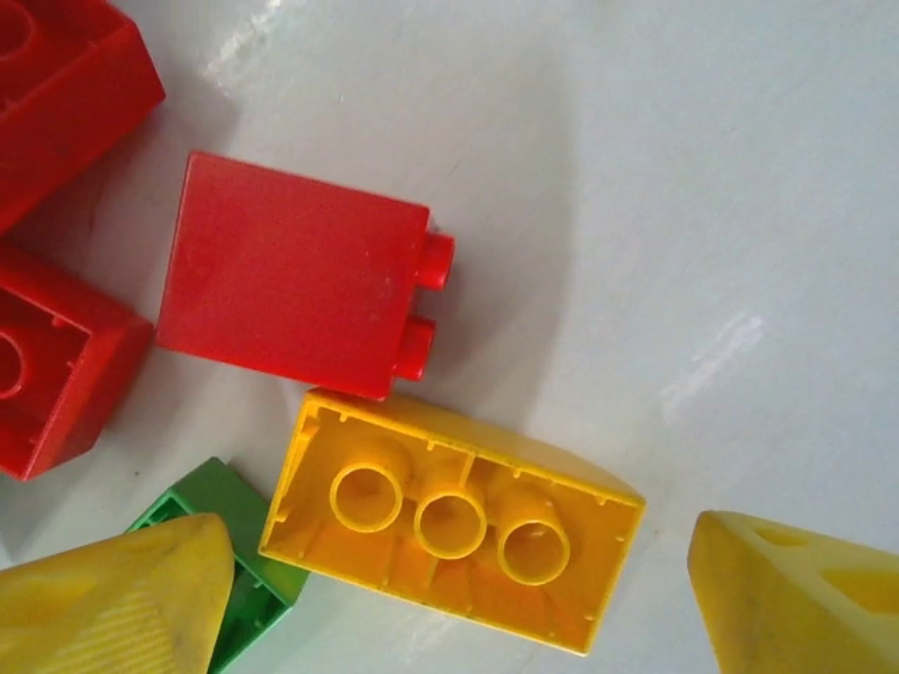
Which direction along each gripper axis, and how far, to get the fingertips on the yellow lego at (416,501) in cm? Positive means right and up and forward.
-0.8, 0.0, 0.9
